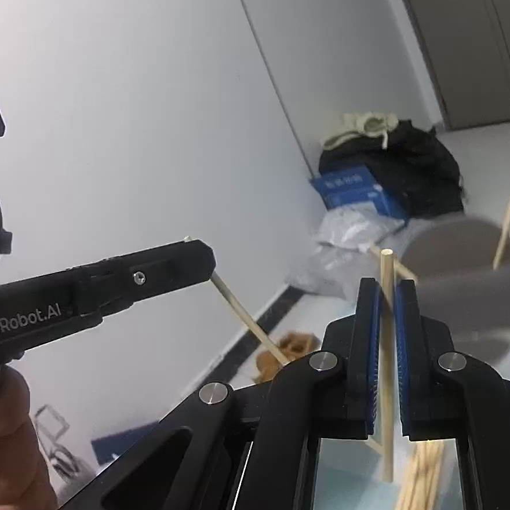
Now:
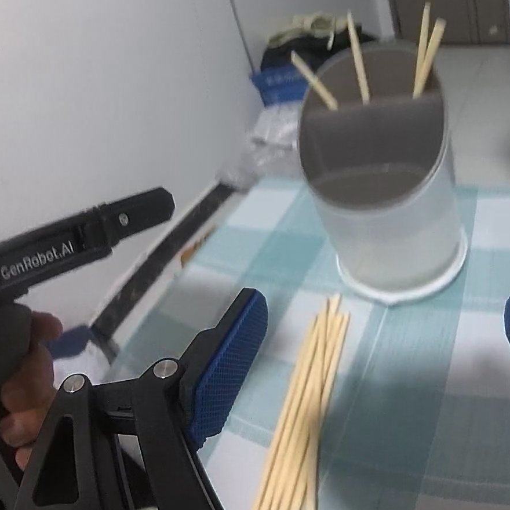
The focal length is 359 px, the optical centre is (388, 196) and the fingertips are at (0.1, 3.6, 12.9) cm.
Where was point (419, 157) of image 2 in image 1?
[506, 322]
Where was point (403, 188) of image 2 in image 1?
[494, 354]
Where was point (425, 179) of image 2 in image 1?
out of view
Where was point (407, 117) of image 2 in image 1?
[492, 291]
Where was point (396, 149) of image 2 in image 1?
[484, 318]
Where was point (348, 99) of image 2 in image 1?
[434, 273]
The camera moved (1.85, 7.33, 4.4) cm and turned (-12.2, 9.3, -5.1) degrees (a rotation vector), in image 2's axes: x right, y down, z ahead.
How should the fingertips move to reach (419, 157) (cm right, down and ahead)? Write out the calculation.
Same point in image 1: (506, 322)
Lens distortion: too large to triangulate
Estimated depth ≈ 26.6 cm
Right of the camera = (x - centre x) · depth / focal length = (419 - 388) · 26.6 / 359 = 2.3 cm
Down from the camera = (y - centre y) · depth / focal length = (157 - 196) · 26.6 / 359 = -2.9 cm
Offset = (right, down, depth) - fingertips = (2.3, -2.9, 26.6) - (0.1, 3.6, 12.9) = (2.2, -6.5, 13.7) cm
Between the fingers? no
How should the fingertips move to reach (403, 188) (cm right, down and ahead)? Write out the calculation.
Same point in image 1: (494, 354)
Lens distortion: too large to triangulate
Estimated depth ≈ 22.7 cm
Right of the camera = (x - centre x) · depth / focal length = (403 - 388) · 22.7 / 359 = 0.9 cm
Down from the camera = (y - centre y) · depth / focal length = (188 - 196) · 22.7 / 359 = -0.5 cm
Offset = (right, down, depth) - fingertips = (0.9, -0.5, 22.7) - (0.1, 3.6, 12.9) = (0.8, -4.1, 9.8) cm
Between the fingers? no
